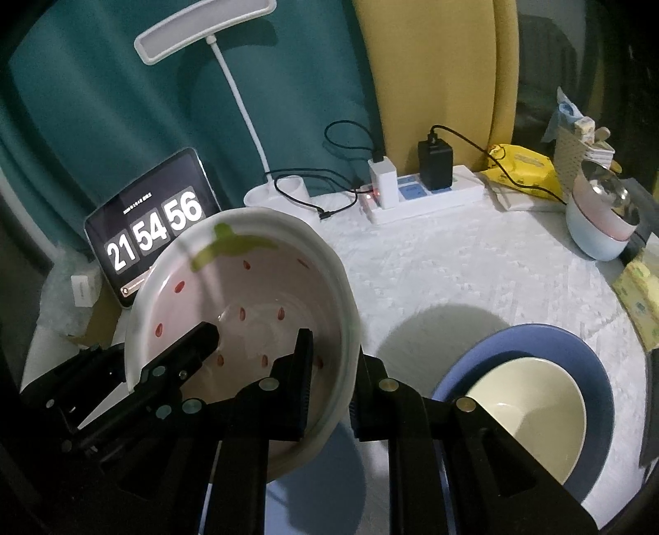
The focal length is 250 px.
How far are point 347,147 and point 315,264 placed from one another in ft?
0.987

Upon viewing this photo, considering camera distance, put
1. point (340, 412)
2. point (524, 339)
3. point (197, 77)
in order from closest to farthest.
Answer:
point (340, 412) → point (524, 339) → point (197, 77)

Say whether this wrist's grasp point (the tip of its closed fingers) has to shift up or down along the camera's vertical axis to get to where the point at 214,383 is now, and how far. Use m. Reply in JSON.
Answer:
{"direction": "down", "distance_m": 0.031}

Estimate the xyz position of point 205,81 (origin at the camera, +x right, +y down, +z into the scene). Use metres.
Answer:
(-0.156, -0.243, 0.234)

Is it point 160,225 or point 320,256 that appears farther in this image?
point 160,225

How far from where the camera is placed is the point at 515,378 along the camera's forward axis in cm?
13.1

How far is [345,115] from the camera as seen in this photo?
327mm

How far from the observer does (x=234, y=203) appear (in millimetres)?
438

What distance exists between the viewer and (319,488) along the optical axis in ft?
0.532

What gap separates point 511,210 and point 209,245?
0.385 meters

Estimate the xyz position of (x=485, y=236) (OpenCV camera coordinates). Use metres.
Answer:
(0.214, -0.045, 0.292)

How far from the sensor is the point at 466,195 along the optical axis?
12.89 inches

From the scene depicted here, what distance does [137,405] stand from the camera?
0.068 meters

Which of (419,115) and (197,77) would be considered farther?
(419,115)

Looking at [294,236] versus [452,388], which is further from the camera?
[452,388]

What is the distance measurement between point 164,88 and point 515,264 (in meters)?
0.546

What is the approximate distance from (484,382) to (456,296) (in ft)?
0.452

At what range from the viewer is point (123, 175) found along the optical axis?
1.028 ft

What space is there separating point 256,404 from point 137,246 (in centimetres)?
38.9

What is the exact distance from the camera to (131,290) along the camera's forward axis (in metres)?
0.338

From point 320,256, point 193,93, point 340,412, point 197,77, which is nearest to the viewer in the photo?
point 340,412

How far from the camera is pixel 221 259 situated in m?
0.133

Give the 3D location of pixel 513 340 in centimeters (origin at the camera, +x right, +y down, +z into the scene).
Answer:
(13.4, 5.1, 14.1)

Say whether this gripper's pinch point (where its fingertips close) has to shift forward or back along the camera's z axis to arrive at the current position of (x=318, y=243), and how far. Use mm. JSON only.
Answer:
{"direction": "back", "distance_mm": 28}

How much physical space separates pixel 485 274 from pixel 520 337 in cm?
13.7

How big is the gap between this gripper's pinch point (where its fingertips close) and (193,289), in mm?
82

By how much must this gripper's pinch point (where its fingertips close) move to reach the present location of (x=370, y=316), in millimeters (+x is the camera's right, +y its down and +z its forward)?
(46, 14, 140)
